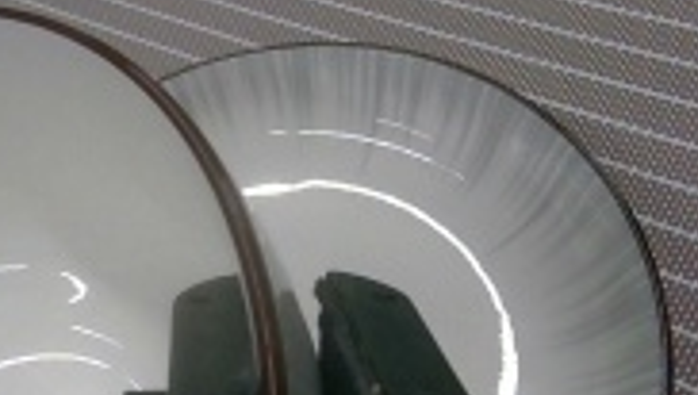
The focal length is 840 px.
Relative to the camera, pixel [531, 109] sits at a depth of 0.218 metres.
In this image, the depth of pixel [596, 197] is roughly 0.204 metres.
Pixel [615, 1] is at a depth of 0.275 metres.
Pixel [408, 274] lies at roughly 0.229 metres from the camera.
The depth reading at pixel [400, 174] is 0.240 metres.
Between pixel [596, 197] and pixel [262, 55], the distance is 0.099 metres.
